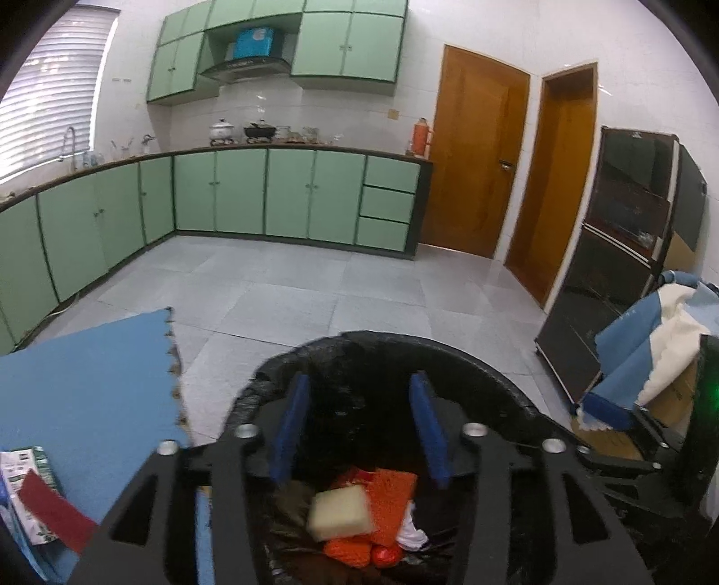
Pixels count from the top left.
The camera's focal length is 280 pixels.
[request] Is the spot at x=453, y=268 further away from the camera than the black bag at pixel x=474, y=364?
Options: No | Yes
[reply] Yes
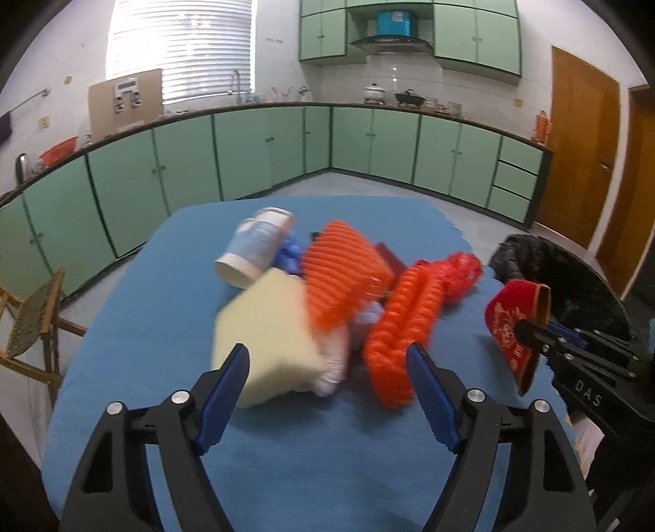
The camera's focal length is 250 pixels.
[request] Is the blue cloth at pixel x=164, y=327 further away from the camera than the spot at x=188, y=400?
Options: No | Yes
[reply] Yes
